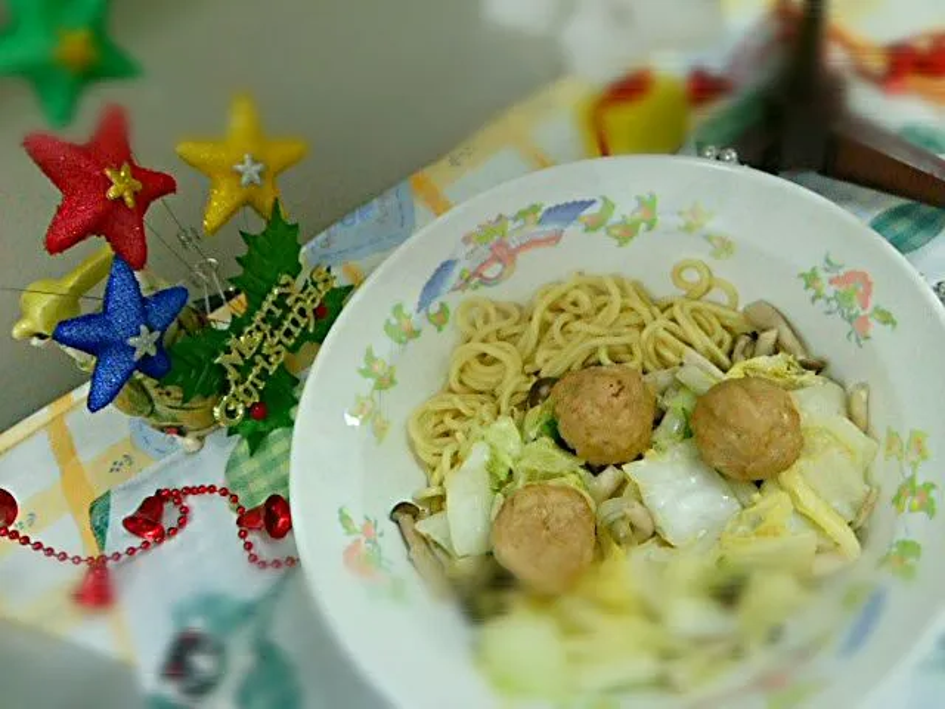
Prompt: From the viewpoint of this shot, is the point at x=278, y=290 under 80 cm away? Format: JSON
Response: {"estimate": true}

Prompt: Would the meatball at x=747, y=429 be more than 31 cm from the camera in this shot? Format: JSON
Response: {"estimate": true}

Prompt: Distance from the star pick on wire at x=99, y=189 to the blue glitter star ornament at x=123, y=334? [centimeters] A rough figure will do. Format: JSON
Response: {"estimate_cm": 5}

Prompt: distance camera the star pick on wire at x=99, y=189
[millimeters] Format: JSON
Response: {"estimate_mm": 468}

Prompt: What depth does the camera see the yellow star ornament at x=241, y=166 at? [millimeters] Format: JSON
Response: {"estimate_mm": 494}

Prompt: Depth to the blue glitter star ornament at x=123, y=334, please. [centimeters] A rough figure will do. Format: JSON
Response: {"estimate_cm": 49}

